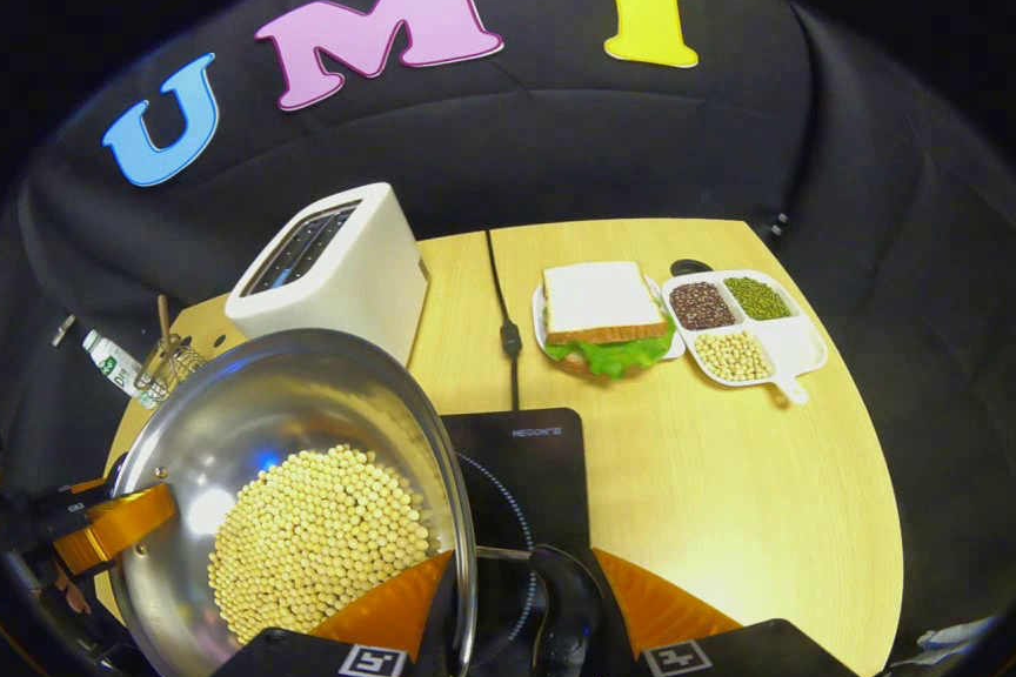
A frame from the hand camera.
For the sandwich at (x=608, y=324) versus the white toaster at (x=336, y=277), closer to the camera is the white toaster.
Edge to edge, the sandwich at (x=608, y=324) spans 4 inches.
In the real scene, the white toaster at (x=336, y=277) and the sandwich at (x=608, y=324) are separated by 9 inches, point to point.
